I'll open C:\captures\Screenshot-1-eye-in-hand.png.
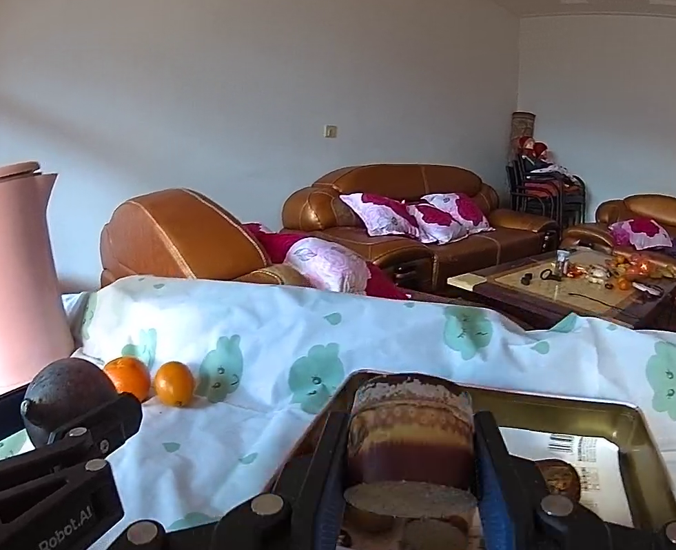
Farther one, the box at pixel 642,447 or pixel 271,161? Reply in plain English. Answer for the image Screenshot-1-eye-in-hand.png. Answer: As for the box at pixel 642,447 and pixel 271,161, the farther away is pixel 271,161.
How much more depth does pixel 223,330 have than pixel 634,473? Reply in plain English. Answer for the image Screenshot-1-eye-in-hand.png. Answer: Measured from the camera, pixel 223,330 sits behind pixel 634,473 by 17.4 centimetres.
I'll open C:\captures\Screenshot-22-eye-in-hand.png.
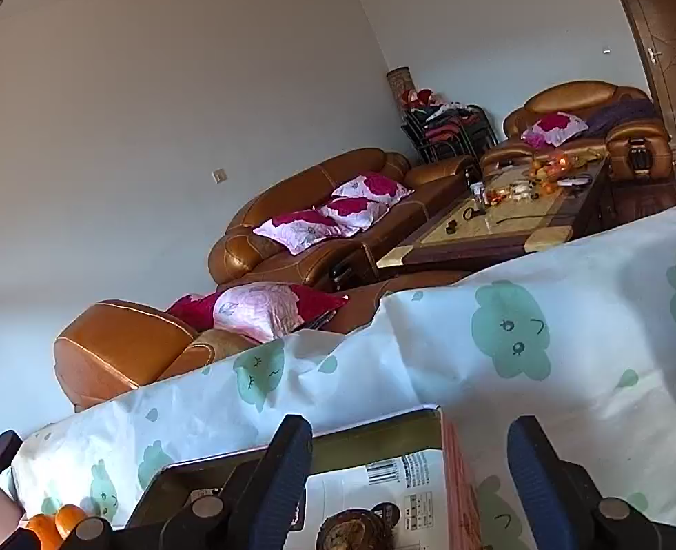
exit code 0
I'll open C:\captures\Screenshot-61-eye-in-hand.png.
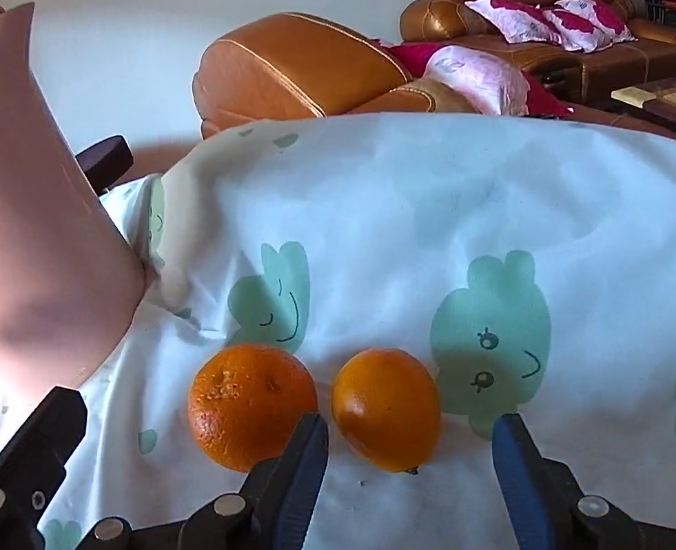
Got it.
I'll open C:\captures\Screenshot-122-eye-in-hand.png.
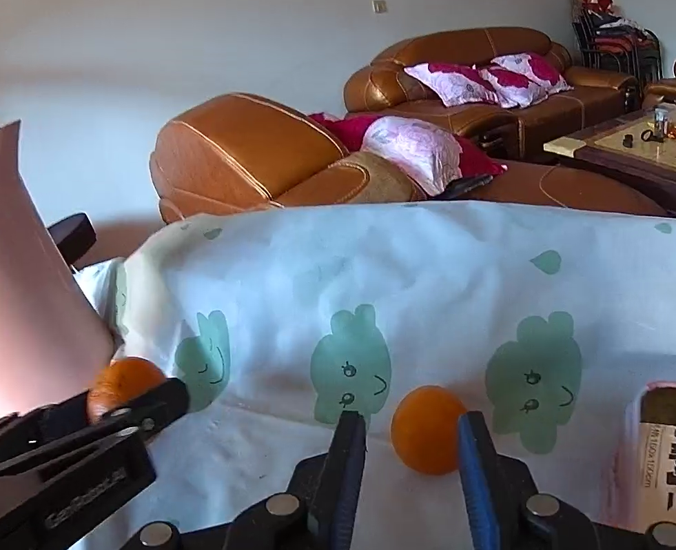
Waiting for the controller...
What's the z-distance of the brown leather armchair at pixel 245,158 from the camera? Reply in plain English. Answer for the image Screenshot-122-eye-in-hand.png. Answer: The depth at the brown leather armchair at pixel 245,158 is 104.9 centimetres.
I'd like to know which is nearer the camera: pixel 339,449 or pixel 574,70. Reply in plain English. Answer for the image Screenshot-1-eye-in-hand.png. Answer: Between pixel 339,449 and pixel 574,70, the one more in the foreground is pixel 339,449.
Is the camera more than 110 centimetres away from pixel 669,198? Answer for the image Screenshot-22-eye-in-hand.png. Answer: Yes
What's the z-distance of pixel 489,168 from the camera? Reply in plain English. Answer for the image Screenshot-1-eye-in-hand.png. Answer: Looking through the camera, pixel 489,168 is about 413.2 centimetres away.
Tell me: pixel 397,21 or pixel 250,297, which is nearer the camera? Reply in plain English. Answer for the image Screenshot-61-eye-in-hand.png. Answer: From the camera's viewpoint, the closer of pixel 397,21 and pixel 250,297 is pixel 250,297.
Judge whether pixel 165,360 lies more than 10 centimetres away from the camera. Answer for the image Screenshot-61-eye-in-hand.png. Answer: Yes
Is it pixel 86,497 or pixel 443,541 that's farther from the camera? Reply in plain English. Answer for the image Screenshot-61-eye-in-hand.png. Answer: Comparing how far pixel 86,497 and pixel 443,541 are from the camera, the farther is pixel 86,497.
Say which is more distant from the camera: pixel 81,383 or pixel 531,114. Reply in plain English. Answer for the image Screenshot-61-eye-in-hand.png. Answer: When pixel 81,383 and pixel 531,114 are compared by camera distance, the farther is pixel 531,114.
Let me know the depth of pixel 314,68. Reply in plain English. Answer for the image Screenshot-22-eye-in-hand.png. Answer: Pixel 314,68 lies at roughly 364.9 centimetres from the camera.
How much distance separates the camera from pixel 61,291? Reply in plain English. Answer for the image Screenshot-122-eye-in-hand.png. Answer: The distance between the camera and pixel 61,291 comes out to 26.8 centimetres.
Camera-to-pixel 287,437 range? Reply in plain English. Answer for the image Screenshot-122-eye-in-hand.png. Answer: From where the picture was taken, pixel 287,437 is about 20.0 centimetres away.
